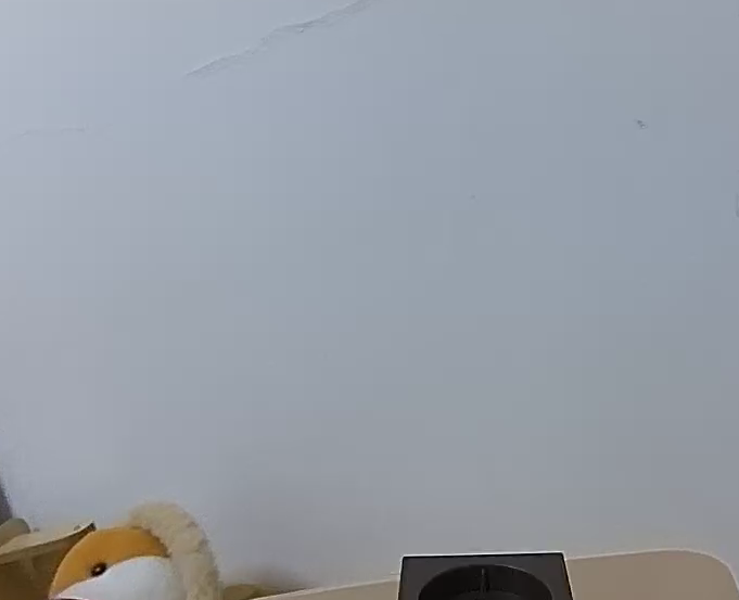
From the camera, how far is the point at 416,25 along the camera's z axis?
0.493 m

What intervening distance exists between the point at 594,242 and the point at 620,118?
7.7 centimetres

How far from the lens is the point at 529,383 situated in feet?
1.629

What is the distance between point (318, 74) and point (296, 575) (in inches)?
14.21

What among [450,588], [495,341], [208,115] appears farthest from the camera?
[208,115]

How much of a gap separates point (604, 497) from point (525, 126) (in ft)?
0.779

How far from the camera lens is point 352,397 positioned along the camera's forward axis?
21.46 inches

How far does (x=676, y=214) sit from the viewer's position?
44.9cm

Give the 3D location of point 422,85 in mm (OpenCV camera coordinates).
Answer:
(29, -136, 497)

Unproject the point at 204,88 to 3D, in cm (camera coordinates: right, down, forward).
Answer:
(-11.8, -15.3, 55.6)

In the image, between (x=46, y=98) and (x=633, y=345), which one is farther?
(x=46, y=98)

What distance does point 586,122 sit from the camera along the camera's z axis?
462 mm

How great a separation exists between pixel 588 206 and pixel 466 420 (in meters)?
0.158

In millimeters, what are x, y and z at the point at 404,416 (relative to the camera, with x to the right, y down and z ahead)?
(23, 77, 533)

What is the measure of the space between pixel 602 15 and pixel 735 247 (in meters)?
0.159

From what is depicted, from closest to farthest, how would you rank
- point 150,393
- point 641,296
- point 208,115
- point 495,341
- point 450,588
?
point 450,588, point 641,296, point 495,341, point 208,115, point 150,393

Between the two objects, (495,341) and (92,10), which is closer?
(495,341)

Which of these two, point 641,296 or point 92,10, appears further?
point 92,10

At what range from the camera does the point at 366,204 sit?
0.522 meters

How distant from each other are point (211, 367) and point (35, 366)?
18.6cm

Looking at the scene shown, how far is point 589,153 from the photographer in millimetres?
464

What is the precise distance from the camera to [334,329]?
0.543 m

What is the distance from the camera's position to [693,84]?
1.426 feet
